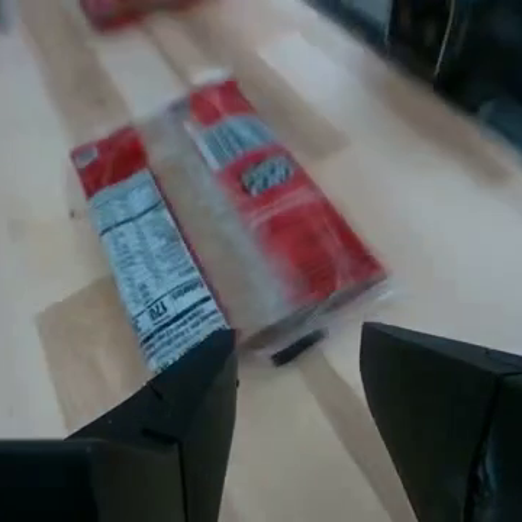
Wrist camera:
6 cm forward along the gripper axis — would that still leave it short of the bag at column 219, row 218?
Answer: Yes
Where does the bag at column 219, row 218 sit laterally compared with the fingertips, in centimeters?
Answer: Laterally, the bag at column 219, row 218 lies away from the gripper tips by 2.5 cm left.
